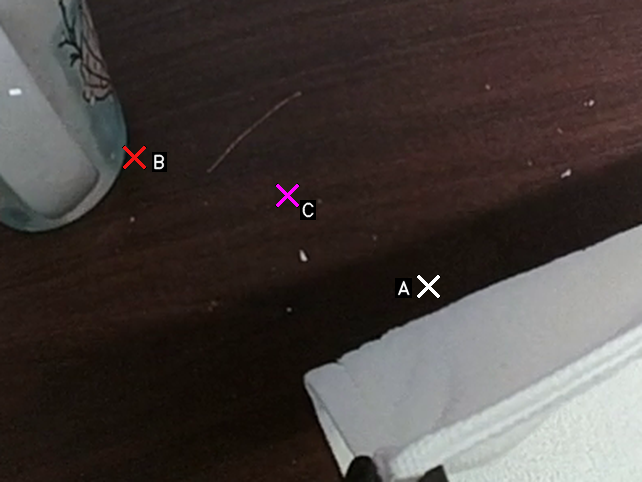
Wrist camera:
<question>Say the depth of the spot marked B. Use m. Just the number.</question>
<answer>0.223</answer>
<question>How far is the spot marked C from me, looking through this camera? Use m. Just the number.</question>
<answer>0.217</answer>
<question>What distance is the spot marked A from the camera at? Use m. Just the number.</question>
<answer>0.203</answer>
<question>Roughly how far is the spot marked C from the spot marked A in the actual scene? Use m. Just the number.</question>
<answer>0.066</answer>
